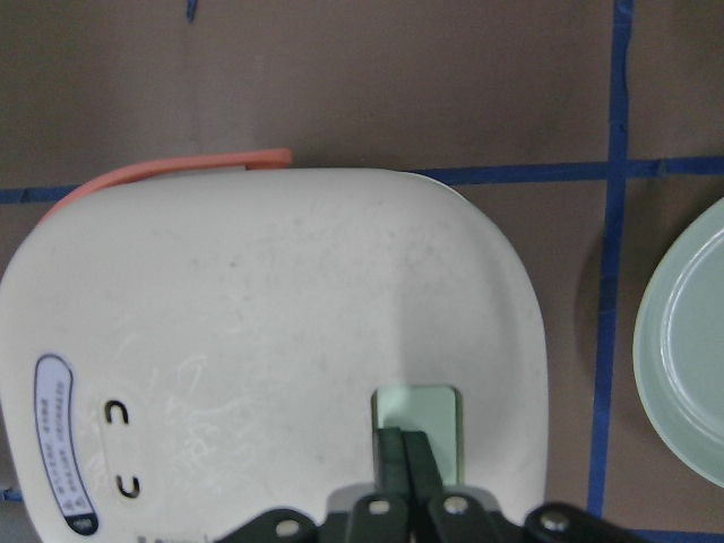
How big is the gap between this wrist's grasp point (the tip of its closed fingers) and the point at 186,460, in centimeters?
6.8

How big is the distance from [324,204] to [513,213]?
0.18 m

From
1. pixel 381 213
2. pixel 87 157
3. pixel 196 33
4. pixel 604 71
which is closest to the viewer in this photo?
pixel 381 213

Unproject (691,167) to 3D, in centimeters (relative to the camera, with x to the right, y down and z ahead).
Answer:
(17.8, -5.5, 28.7)

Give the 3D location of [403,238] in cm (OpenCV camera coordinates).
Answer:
(1.0, -0.8, 14.6)

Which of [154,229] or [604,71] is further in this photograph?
[604,71]

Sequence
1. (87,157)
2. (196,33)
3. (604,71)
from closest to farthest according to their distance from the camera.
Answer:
(604,71) → (196,33) → (87,157)

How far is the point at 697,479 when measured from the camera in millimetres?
325

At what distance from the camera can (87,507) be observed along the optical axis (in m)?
0.17

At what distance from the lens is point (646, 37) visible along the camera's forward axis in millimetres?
276

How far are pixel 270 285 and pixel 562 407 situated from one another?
0.25 m

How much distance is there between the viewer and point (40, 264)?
0.16m

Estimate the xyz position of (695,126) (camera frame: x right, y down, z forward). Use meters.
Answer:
(0.177, -0.077, 0.282)

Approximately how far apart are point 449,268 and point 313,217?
4.1cm

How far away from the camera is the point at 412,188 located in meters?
0.15

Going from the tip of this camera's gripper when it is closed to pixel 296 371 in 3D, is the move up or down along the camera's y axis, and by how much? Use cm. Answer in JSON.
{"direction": "up", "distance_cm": 3.0}

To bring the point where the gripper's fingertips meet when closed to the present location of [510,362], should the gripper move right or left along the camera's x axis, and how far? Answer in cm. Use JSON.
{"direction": "right", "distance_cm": 3.0}

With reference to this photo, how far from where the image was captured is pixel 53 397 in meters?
0.17

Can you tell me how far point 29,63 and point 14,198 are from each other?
90 mm

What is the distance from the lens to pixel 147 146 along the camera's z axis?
334 mm

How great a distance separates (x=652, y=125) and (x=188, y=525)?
0.956 feet

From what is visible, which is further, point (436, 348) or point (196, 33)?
point (196, 33)

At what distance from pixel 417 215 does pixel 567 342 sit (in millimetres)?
211

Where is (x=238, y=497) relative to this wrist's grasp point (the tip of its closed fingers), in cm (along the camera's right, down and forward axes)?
(-5.1, 1.1, 0.3)

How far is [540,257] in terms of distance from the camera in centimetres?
31.0

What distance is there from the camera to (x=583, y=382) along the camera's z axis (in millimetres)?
323

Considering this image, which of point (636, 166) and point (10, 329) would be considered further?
point (636, 166)
